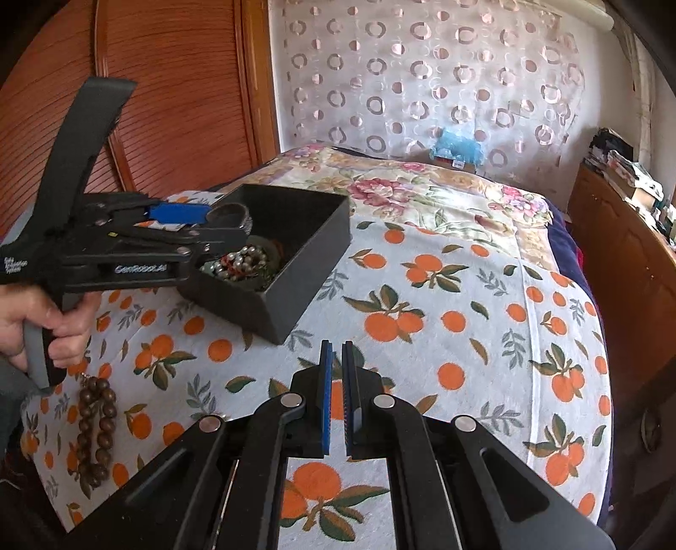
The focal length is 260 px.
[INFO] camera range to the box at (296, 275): 17.2cm.
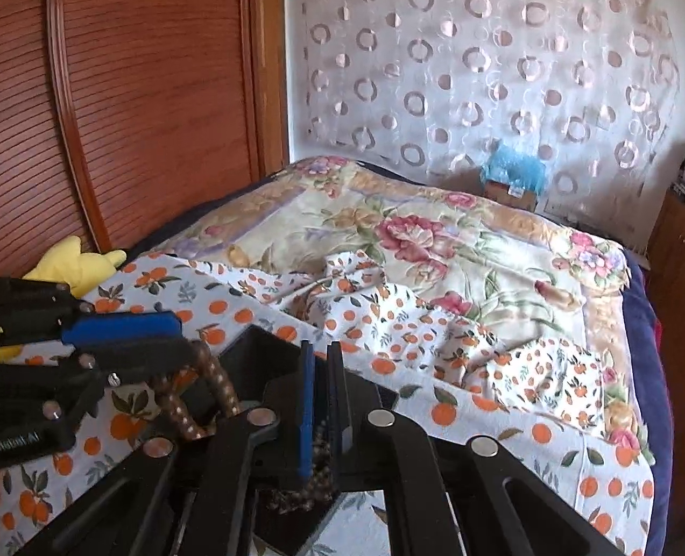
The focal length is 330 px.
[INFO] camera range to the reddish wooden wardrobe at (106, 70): 56.6cm.
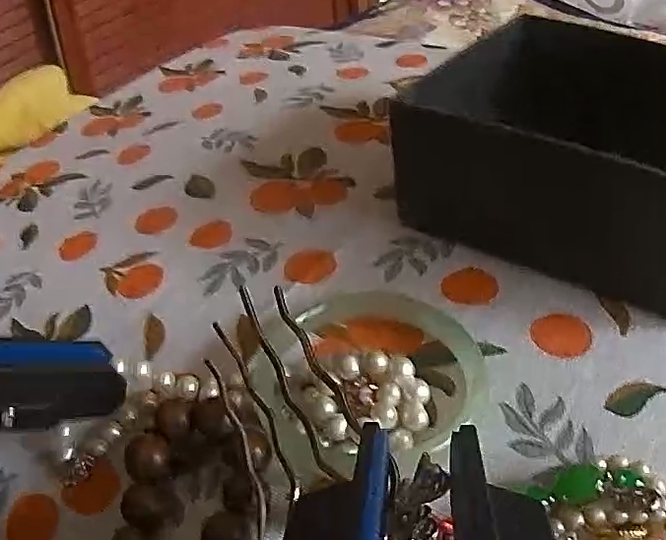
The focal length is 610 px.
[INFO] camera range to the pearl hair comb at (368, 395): 18.0cm.
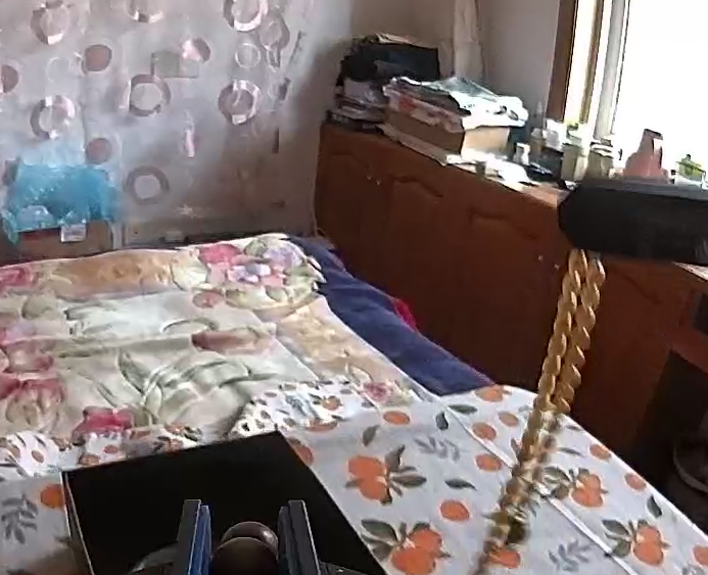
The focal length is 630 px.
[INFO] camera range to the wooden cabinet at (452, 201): 184.0cm.
